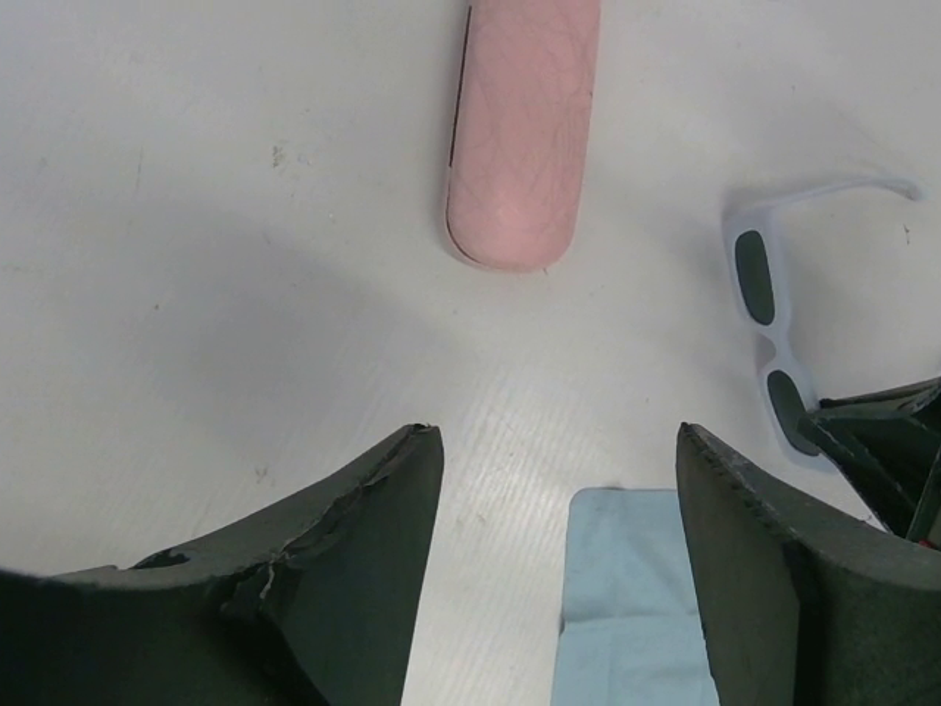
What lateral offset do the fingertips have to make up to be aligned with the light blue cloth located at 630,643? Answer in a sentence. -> The left-right offset of the light blue cloth located at 630,643 with respect to the end effector is 3.7 cm to the right.
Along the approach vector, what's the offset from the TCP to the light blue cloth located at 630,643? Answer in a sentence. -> The forward distance from the fingertips along the approach axis to the light blue cloth located at 630,643 is 1.9 cm.
